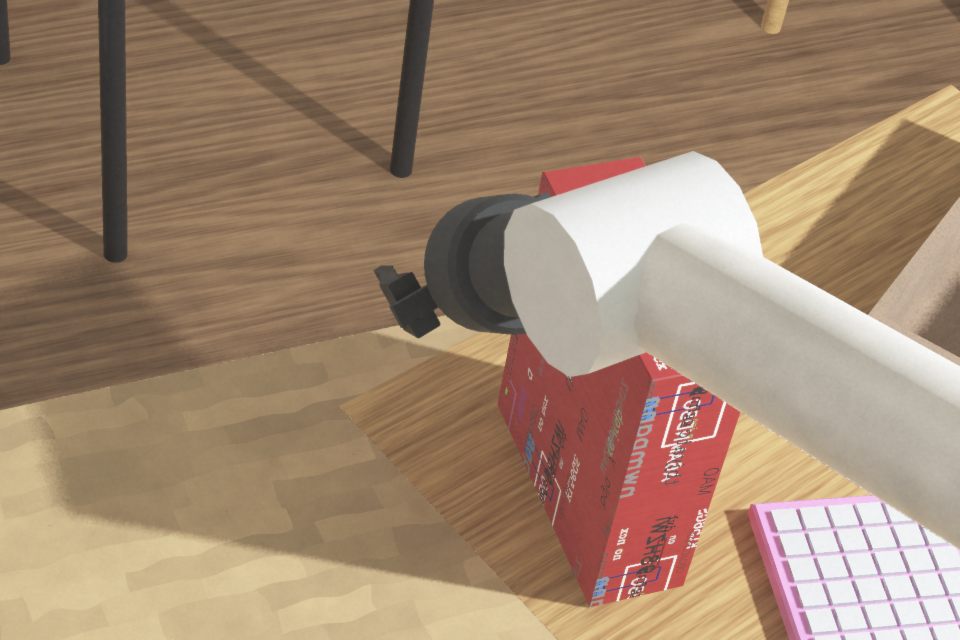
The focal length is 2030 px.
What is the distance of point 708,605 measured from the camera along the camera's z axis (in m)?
1.24

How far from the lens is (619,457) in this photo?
1140 mm

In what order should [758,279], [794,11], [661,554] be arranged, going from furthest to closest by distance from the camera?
1. [794,11]
2. [661,554]
3. [758,279]

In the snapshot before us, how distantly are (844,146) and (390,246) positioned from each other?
977mm

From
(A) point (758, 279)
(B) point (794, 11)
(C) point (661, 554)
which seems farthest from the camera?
(B) point (794, 11)

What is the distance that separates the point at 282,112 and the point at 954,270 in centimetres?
128.8

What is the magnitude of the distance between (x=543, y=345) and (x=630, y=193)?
6.8 centimetres

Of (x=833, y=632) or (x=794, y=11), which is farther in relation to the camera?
(x=794, y=11)

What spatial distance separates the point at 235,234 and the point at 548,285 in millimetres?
1717

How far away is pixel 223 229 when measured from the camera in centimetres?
243.3

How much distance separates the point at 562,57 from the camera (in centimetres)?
272.9

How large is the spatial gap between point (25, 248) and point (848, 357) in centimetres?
183.0

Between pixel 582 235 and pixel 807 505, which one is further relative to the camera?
pixel 807 505

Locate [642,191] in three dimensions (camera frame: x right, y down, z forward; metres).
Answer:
(0.059, -0.047, 0.739)

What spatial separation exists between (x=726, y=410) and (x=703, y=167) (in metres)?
0.39

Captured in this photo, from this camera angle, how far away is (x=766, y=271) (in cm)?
70.5

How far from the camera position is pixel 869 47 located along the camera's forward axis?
9.264ft

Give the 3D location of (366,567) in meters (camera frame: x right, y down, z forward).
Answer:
(-0.069, 0.150, 1.231)

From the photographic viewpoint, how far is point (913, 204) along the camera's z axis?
1.51m

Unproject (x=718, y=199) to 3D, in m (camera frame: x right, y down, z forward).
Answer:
(0.087, -0.044, 0.742)

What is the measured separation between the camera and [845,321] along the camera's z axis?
2.226ft

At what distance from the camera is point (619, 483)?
1.15 m
